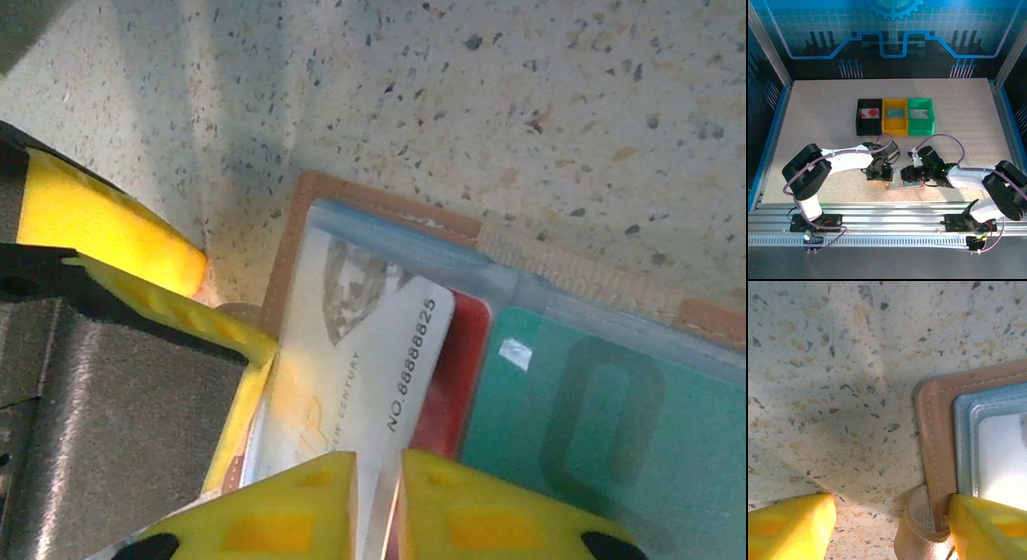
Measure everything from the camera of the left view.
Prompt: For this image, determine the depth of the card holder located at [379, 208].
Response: 12.7 cm

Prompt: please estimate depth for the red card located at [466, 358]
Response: 10.7 cm

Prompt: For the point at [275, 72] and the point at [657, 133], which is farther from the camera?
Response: the point at [275, 72]

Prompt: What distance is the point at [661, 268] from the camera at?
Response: 8.8 cm

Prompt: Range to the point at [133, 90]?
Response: 21.3 cm

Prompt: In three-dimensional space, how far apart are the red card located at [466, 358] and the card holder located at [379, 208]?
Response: 4.2 cm

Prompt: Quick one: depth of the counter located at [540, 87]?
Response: 10.2 cm

